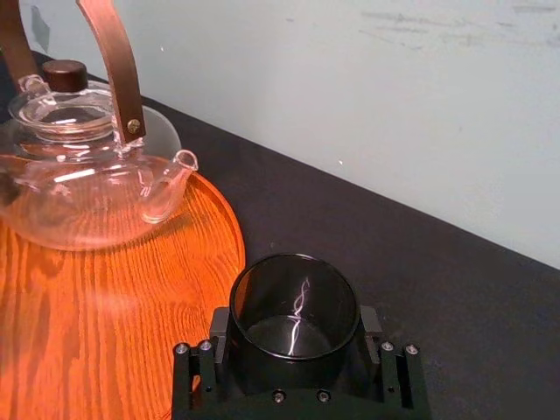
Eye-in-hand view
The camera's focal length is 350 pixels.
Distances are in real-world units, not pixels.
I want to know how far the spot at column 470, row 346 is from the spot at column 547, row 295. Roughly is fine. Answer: 97mm
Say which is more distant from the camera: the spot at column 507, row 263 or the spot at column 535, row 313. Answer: The spot at column 507, row 263
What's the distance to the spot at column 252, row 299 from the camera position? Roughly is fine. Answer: 199mm
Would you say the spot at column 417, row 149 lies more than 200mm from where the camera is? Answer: Yes
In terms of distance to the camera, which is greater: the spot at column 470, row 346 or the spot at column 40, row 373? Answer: The spot at column 470, row 346
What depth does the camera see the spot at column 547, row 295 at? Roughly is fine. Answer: 270mm
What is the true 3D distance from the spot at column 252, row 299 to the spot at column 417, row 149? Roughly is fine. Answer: 226mm
